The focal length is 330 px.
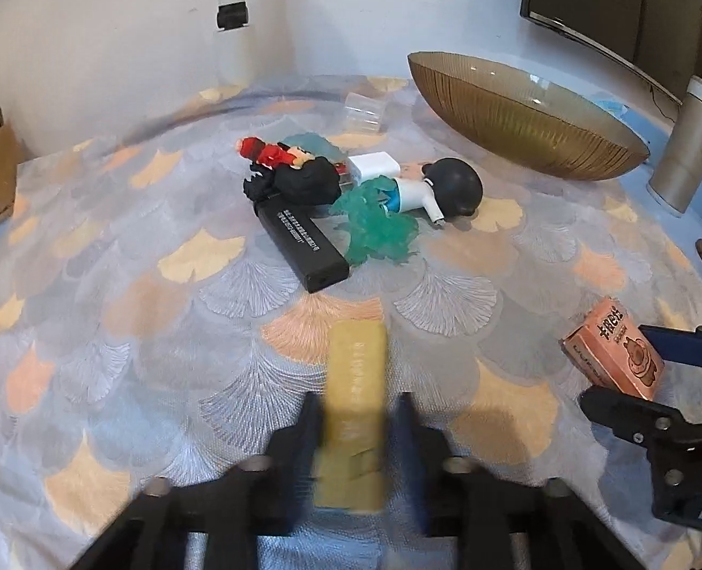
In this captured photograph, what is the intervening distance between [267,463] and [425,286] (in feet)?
0.394

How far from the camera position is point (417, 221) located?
7.52 inches

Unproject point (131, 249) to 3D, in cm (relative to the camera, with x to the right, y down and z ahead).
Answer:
(-14.8, -2.7, 18.7)

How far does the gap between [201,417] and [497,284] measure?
0.162 metres

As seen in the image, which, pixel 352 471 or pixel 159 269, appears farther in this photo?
pixel 159 269

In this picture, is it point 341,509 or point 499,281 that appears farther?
point 499,281

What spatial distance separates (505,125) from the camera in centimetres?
20.5

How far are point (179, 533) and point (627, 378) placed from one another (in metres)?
0.179

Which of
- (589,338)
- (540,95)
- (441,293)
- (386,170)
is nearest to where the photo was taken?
(589,338)

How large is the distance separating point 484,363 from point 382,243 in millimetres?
81

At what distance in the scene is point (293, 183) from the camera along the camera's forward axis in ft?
0.599

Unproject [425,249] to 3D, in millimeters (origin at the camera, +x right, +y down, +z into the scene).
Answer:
(43, -21, 186)

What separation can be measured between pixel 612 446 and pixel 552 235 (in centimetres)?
14.9

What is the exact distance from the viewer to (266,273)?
0.566 ft

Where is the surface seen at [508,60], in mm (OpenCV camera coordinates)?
(251, -374, 401)

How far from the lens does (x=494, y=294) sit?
0.164 metres

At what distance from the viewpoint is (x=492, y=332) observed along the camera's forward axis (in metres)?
0.149

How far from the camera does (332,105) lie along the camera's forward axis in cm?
31.8

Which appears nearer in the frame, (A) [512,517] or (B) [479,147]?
(A) [512,517]

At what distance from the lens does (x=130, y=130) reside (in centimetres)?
28.0

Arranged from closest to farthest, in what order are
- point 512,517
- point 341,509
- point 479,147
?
point 512,517, point 341,509, point 479,147

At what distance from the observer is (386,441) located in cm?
11.1

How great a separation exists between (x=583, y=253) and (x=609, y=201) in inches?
5.05
